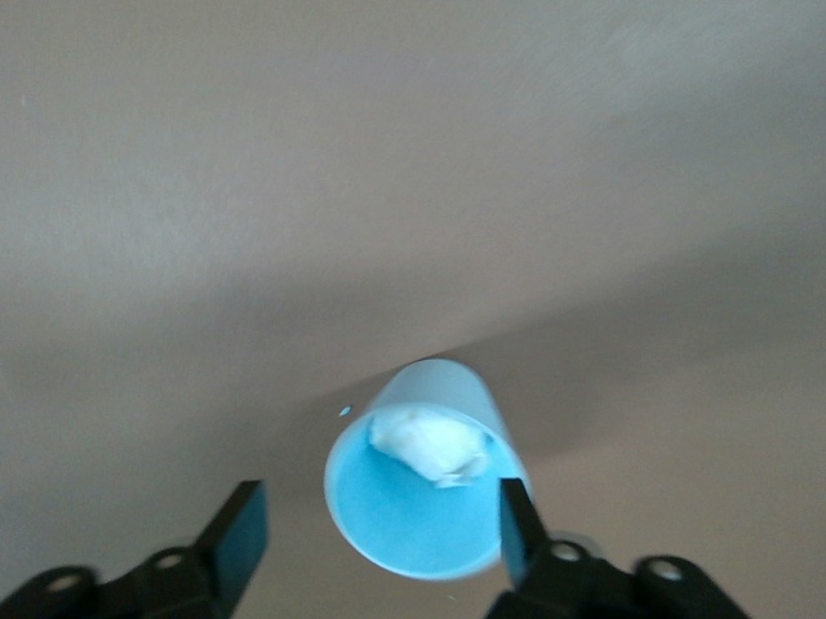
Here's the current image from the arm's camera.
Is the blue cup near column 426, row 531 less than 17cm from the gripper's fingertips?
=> yes
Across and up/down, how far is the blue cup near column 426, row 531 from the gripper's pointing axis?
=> 1.6cm to the right / 4.3cm down
